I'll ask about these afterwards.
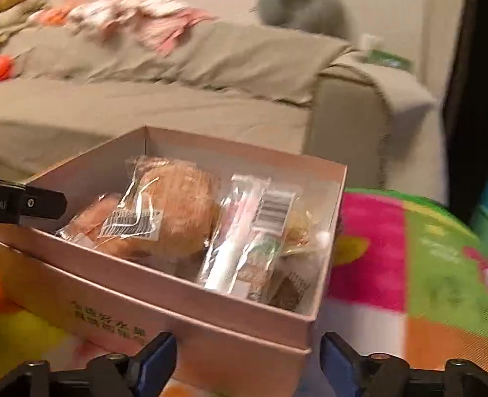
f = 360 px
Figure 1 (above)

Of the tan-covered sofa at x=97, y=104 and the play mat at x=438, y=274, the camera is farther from the tan-covered sofa.
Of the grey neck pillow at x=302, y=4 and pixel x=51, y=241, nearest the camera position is pixel x=51, y=241.
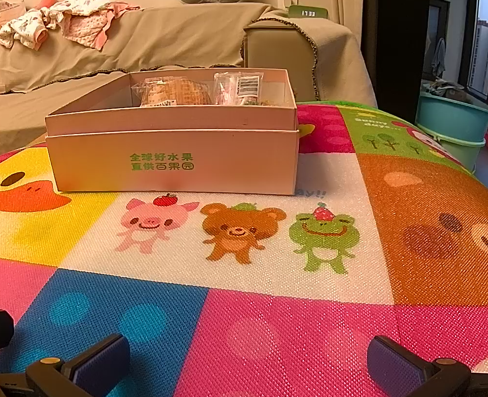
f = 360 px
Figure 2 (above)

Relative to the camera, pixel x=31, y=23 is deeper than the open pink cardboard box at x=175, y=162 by 0.996 m.
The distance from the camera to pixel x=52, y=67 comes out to 1.367 m.
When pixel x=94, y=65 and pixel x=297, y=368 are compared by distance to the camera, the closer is pixel x=297, y=368.
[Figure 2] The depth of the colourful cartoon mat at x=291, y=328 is 0.152 m.
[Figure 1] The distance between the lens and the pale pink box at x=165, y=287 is 0.125 m.
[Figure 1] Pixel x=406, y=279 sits 0.259 m from the camera.
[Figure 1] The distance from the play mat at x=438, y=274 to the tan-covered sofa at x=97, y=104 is 1.039 m.
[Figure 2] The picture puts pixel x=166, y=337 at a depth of 0.147 m.
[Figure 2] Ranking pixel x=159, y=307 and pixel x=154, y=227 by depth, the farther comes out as pixel x=154, y=227.
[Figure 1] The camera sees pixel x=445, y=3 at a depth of 0.794 m.
